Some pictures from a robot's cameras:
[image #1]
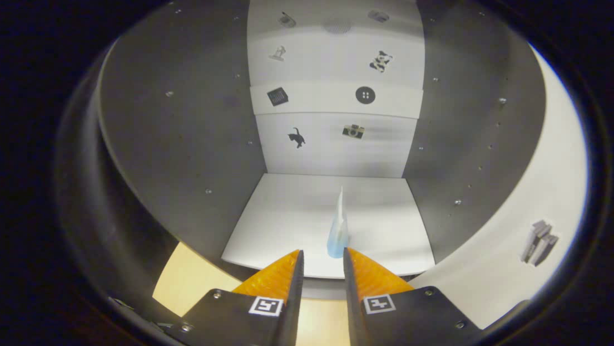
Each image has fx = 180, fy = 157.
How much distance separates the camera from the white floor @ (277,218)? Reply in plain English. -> That's 31.3 cm.
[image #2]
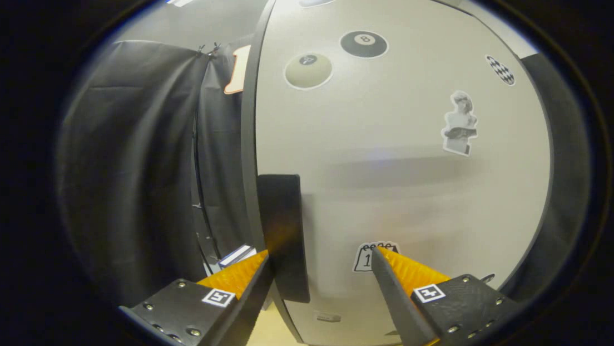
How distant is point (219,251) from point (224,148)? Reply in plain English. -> 60.6 cm
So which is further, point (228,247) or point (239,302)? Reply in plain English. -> Farther: point (228,247)
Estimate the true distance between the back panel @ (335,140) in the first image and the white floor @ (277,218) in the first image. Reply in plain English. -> ~21.7 cm
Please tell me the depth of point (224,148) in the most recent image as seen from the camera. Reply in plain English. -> The depth is 78.8 cm.
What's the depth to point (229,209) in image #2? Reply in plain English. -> Estimated at 81.0 cm.
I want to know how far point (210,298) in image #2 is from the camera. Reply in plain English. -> 5.9 cm.
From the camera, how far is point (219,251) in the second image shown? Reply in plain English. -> The camera is 81.3 cm from point (219,251) in the second image shown.
